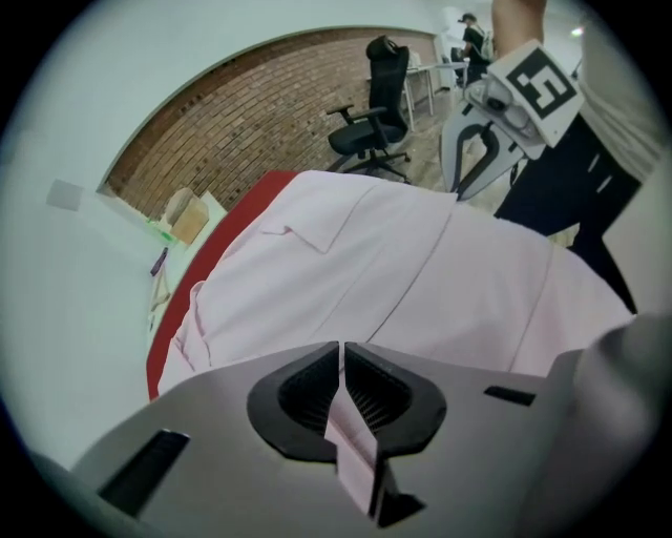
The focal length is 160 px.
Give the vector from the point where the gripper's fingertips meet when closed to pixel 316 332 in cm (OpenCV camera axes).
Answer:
(-2.7, 0.2, 1.6)

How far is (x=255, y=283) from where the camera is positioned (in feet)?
0.586

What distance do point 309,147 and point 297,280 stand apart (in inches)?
65.21

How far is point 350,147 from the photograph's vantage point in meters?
0.977

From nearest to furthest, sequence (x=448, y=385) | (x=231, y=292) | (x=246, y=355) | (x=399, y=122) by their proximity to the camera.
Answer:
(x=448, y=385) → (x=246, y=355) → (x=231, y=292) → (x=399, y=122)

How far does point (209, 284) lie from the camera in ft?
0.706

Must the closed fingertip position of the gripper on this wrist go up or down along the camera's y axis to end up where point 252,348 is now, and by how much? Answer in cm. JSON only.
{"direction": "down", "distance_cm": 3.2}

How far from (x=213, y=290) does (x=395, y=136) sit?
1362 millimetres

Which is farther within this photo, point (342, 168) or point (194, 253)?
point (342, 168)

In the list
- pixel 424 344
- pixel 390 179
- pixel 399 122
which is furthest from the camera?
pixel 390 179

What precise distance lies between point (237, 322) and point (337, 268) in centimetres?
13.7

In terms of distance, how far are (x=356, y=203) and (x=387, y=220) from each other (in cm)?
4.6

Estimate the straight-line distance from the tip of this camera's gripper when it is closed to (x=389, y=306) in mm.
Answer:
38

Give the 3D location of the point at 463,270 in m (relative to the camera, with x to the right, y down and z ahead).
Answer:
(0.097, 0.003, 0.107)

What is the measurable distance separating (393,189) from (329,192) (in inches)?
3.33

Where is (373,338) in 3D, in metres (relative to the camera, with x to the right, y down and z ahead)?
(0.024, 0.053, 0.109)

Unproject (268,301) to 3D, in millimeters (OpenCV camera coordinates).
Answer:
(-77, 38, 161)

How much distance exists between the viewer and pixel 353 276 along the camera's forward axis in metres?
0.136

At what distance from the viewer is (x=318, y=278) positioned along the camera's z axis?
149 millimetres

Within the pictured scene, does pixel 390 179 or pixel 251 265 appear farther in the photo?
pixel 390 179

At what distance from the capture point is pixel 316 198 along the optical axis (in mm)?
208

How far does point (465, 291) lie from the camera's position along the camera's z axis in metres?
0.101

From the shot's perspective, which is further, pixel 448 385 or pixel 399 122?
pixel 399 122

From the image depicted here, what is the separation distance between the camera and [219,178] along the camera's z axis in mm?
945

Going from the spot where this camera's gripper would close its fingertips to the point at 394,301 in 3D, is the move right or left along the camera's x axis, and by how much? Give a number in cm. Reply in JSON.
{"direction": "right", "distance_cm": 3.4}

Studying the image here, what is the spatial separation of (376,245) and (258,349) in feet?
0.505

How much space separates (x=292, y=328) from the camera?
0.136 meters
